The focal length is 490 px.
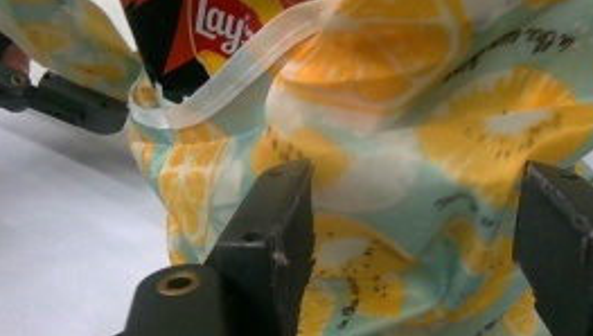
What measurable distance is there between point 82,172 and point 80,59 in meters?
0.138

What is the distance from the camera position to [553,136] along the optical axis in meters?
0.106

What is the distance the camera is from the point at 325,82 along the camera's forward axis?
0.413 feet

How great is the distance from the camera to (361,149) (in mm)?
122

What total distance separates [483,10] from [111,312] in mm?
255

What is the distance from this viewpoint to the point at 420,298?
14.6 cm

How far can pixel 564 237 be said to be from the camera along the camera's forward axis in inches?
3.02

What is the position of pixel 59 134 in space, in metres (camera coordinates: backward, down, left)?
(-0.399, -0.025, 0.176)

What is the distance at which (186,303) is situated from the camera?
2.64 inches

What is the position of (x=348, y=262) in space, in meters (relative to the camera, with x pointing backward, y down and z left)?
(-0.147, 0.029, -0.016)

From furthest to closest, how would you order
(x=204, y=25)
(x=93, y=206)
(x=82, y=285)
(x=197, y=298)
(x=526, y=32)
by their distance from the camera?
1. (x=93, y=206)
2. (x=82, y=285)
3. (x=204, y=25)
4. (x=526, y=32)
5. (x=197, y=298)

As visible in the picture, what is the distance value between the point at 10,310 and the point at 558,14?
316mm

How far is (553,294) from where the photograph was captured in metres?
0.080

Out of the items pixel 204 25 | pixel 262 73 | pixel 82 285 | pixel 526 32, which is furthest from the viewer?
pixel 82 285

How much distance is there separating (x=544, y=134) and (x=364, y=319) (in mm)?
80

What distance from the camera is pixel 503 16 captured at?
0.373 ft

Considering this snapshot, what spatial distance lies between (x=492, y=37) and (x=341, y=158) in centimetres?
5.1

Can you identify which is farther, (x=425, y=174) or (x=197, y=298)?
(x=425, y=174)

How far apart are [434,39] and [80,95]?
185 mm

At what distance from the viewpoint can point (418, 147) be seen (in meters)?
0.127

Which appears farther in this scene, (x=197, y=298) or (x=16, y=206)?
(x=16, y=206)

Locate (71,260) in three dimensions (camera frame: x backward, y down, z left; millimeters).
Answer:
(-316, 56, 134)

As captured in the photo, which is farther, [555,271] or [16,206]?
[16,206]
